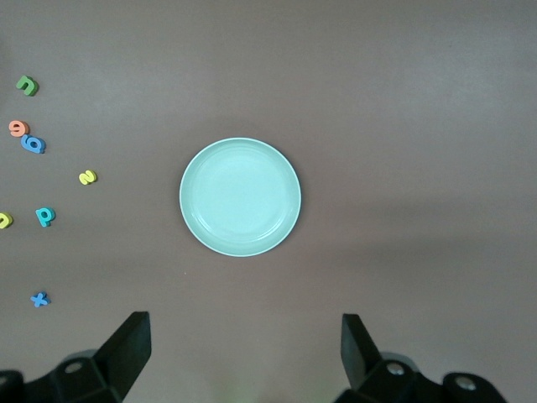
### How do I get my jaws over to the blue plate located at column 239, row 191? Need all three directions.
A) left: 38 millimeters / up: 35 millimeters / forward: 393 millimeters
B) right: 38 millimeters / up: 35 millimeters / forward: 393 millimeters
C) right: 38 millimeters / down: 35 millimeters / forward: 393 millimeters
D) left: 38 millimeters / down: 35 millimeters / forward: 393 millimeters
A)

